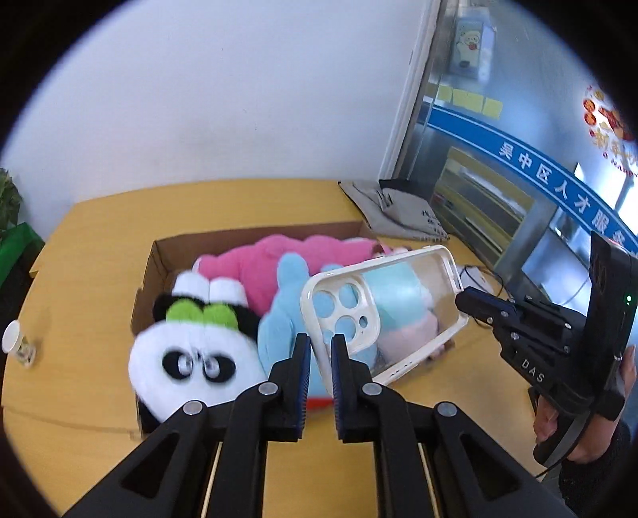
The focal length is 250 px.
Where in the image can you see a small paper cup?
[11, 339]

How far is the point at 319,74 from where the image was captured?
626 mm

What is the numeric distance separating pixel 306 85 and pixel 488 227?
0.797 meters

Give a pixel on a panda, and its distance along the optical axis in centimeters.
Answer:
[191, 358], 18.8 centimeters

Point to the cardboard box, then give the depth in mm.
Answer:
(159, 255), 375 mm

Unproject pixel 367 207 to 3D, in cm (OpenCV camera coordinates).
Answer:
(14.8, -21.2, 73.0)

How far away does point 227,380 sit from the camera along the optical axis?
190 millimetres

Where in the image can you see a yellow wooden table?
(95, 223)

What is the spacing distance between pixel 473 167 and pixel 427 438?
95.1cm

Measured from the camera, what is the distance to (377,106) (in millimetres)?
775

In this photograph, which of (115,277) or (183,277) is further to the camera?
(115,277)

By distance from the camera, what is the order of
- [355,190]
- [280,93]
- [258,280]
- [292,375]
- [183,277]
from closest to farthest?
1. [292,375]
2. [183,277]
3. [258,280]
4. [280,93]
5. [355,190]

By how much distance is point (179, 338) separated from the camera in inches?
7.73

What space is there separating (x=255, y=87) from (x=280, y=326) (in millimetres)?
764

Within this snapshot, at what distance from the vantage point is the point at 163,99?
0.494 metres

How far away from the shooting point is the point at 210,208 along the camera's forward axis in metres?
0.611

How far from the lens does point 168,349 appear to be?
0.184 m

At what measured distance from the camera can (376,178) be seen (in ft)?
3.370

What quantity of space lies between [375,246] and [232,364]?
28.8cm

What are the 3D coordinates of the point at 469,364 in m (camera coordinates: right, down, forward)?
(0.295, 0.174, 0.398)

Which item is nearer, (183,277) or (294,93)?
(183,277)
